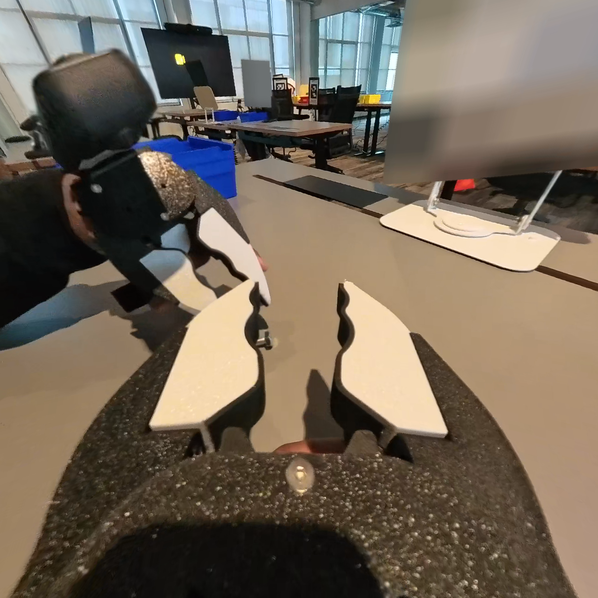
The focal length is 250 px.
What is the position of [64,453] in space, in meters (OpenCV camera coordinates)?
(-0.158, 0.104, 0.169)

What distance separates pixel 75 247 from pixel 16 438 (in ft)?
0.492

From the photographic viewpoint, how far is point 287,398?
0.640ft

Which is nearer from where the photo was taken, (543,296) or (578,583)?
(578,583)

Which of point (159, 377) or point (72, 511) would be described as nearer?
point (72, 511)

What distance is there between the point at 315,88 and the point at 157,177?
167.00 inches

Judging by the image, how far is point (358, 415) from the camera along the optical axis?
6.8 cm

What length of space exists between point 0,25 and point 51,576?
7574mm

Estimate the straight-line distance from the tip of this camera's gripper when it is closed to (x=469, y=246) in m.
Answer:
0.332

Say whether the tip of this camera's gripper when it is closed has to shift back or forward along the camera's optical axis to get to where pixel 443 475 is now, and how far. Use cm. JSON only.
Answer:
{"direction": "back", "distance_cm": 9.1}

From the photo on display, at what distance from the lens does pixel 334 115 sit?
2.724 metres

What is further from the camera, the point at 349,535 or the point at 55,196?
the point at 55,196

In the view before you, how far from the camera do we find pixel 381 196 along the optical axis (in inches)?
21.44

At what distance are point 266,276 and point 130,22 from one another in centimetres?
746.0

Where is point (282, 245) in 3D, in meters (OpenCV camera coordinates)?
(-0.026, -0.082, 0.387)

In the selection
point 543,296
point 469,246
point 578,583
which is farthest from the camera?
point 469,246

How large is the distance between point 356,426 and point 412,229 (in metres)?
0.401

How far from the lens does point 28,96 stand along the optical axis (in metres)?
4.342

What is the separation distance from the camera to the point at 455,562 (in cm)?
3.9

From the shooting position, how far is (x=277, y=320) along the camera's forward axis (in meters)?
0.262

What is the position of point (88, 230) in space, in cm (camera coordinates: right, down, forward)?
(-16.8, -5.5, 20.0)

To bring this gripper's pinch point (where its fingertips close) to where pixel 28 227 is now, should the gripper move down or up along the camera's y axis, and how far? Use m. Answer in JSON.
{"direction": "up", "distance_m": 0.046}

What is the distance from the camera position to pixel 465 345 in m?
0.229

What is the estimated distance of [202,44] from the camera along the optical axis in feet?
14.979

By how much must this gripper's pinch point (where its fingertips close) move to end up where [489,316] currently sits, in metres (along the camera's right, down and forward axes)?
(0.195, 0.029, 0.113)

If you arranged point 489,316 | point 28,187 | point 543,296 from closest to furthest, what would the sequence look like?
point 28,187 → point 489,316 → point 543,296

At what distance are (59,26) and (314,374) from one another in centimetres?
755.1
